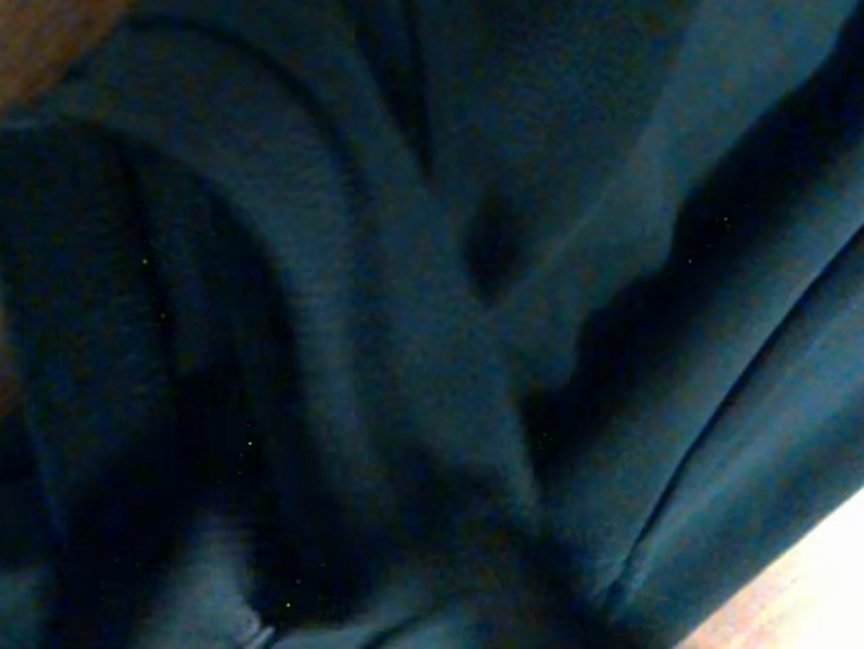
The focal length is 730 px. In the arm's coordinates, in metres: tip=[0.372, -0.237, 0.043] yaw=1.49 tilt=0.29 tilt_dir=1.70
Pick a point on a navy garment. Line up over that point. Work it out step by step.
Navy garment: at (530, 198)
Going straight down, the gripper lands at: (334, 465)
Offset right in the image ≈ 0.044 m
Offset up in the image ≈ 0.026 m
Image right, in the arm's axes = (cos(yaw), sin(yaw)) = (cos(1.49), sin(1.49)) = (0.081, 0.997)
Image up, in the arm's axes = (-sin(yaw), cos(yaw)) = (-0.997, 0.081)
Move = offset right × image right + offset up × image up = 0.044 × (0.081, 0.997) + 0.026 × (-0.997, 0.081) = (-0.022, 0.046) m
Target = tip + move = (0.372, -0.237) + (-0.022, 0.046) = (0.350, -0.191) m
Distance to move = √((-0.022)² + 0.046²) = 0.051 m
Lined up before the move (within 0.02 m)? 0.051 ≥ 0.02, so no
